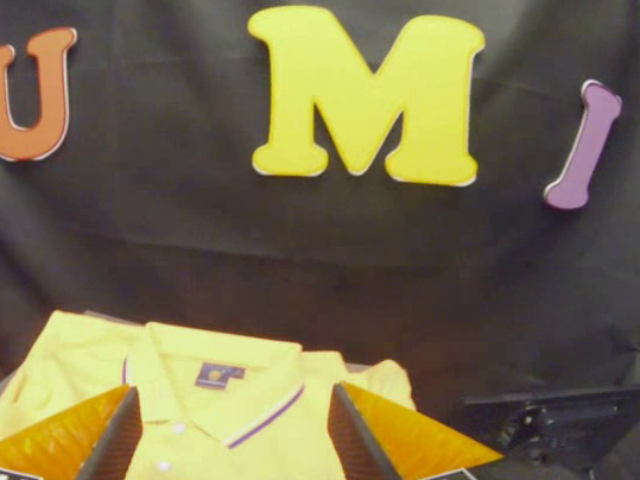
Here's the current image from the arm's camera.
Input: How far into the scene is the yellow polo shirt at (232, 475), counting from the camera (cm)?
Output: 22.0 centimetres
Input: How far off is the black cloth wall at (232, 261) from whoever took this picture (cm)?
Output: 73.2 centimetres
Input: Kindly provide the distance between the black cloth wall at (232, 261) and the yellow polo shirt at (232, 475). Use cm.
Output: 54.3 centimetres
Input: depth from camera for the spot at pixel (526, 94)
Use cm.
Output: 56.8 centimetres
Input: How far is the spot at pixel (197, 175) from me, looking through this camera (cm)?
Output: 66.3 centimetres
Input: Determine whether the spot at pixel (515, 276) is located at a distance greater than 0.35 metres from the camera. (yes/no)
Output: Yes
